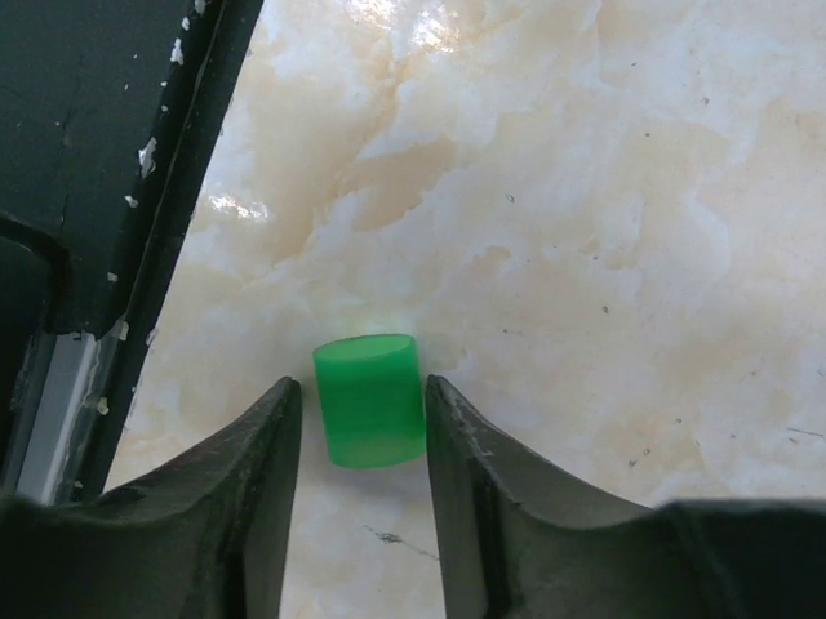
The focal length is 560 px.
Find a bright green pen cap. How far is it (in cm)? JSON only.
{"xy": [368, 366], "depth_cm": 13.9}
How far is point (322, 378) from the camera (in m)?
0.140
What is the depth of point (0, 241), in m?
0.129
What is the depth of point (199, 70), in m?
0.125
